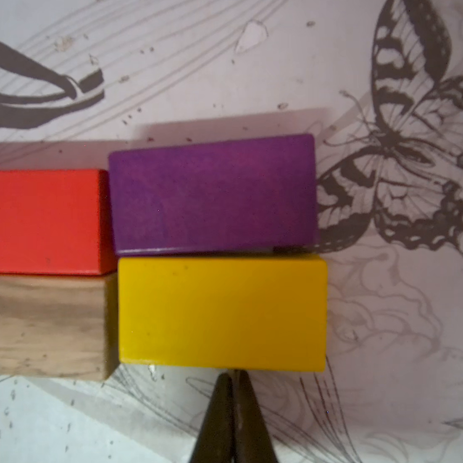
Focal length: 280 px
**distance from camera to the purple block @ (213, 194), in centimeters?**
8.1 cm or so.

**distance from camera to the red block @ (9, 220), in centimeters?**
8.6 cm or so.

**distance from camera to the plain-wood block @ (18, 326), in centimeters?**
8.8 cm or so.

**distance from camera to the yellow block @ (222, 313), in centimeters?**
8.1 cm or so.

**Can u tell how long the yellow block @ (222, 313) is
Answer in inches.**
Maybe 2.4 in.

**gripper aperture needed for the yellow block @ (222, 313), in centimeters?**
I'd estimate 3.0 cm.

